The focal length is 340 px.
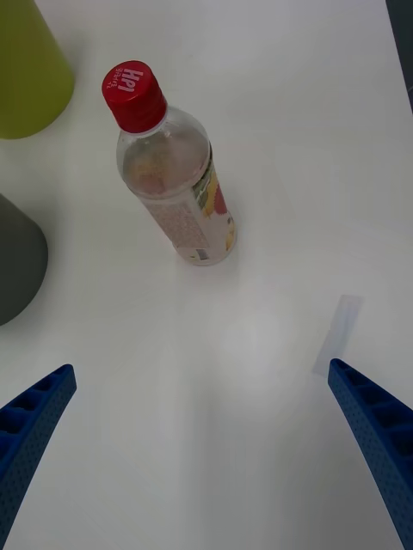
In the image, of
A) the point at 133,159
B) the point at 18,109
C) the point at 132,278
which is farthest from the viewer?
the point at 18,109

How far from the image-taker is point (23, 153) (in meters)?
0.48

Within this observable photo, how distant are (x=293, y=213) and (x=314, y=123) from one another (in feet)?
0.38

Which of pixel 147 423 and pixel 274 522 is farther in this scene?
pixel 147 423

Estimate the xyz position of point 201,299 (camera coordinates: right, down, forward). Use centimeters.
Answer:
(-0.4, 2.4, 35.8)

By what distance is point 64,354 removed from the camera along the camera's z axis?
0.38 metres

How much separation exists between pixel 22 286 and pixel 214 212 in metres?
0.25

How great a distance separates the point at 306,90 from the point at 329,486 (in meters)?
0.42

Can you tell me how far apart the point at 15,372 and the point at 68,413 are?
0.09 meters

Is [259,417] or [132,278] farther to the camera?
[132,278]

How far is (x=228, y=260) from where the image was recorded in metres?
0.36

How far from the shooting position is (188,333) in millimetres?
351

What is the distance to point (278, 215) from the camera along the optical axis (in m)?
0.37

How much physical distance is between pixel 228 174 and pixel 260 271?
12.5 cm

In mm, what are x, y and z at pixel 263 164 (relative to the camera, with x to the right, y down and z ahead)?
(67, -129, 388)

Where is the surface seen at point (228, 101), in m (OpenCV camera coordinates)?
(0.029, -0.221, 0.424)

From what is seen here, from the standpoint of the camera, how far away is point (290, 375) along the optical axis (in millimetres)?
319

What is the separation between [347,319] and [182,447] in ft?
0.65

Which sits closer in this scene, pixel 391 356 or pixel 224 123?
pixel 391 356

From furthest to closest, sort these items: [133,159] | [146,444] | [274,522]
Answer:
[146,444] → [274,522] → [133,159]

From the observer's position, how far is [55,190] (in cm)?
44.3

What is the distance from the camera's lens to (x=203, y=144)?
8.86 inches

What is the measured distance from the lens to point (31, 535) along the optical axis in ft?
1.08
